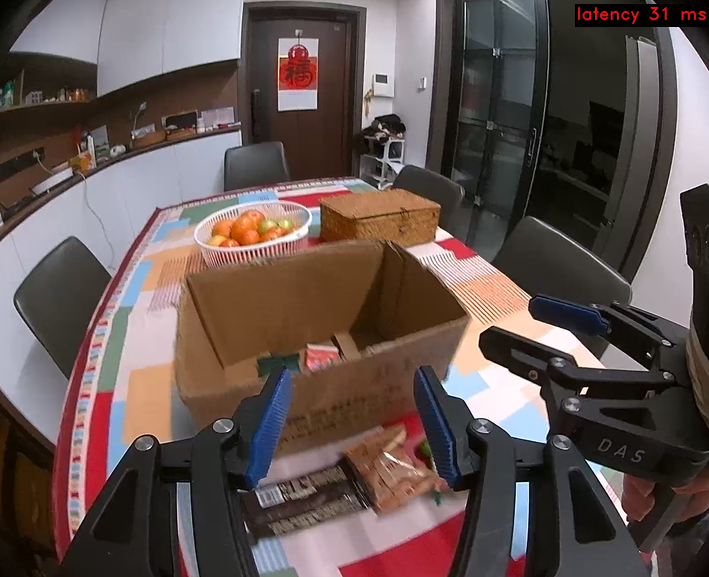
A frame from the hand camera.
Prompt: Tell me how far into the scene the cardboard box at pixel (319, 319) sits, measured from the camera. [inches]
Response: about 13.5 inches

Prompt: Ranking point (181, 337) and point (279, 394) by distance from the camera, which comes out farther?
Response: point (181, 337)

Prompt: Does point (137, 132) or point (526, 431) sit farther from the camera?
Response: point (137, 132)

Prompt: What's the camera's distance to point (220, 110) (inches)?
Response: about 60.6 inches

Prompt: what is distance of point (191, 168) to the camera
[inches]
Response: about 58.8 inches

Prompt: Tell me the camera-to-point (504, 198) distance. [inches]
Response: about 56.4 inches

